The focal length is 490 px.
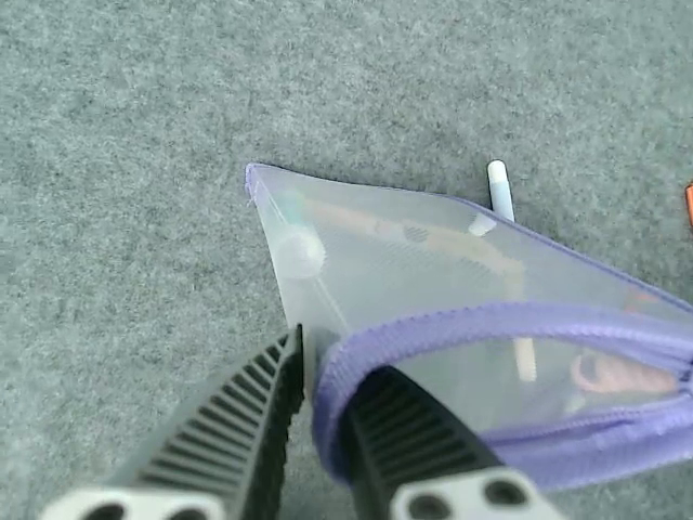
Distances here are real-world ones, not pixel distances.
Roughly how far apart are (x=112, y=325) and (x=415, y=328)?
0.212m

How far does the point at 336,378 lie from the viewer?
10.9cm

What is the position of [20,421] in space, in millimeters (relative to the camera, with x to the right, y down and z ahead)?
(-168, 83, 252)

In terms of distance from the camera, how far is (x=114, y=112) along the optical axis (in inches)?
10.87

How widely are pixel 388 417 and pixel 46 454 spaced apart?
234mm

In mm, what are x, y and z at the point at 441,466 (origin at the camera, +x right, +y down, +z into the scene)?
(17, 36, 85)

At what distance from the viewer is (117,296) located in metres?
0.268

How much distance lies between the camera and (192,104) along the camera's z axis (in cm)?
28.6

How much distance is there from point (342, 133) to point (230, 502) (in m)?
0.257

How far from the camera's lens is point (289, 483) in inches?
10.94

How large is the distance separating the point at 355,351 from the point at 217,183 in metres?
0.203

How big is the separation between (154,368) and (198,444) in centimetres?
19.8

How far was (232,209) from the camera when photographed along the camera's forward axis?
28.6cm

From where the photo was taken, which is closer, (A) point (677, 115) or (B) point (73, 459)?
(B) point (73, 459)

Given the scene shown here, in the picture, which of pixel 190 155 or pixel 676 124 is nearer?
pixel 190 155

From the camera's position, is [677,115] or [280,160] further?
[677,115]

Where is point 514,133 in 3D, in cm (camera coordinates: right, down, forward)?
(11.5, -8.6, 33.1)

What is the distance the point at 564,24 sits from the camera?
348 mm

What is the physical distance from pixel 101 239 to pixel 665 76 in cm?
40.4

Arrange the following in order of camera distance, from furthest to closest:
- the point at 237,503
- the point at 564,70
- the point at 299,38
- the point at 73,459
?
the point at 564,70 > the point at 299,38 > the point at 73,459 > the point at 237,503

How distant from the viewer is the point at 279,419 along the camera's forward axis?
0.105 m

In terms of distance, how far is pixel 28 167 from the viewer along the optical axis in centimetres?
26.4

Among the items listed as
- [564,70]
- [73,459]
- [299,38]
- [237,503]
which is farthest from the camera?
[564,70]
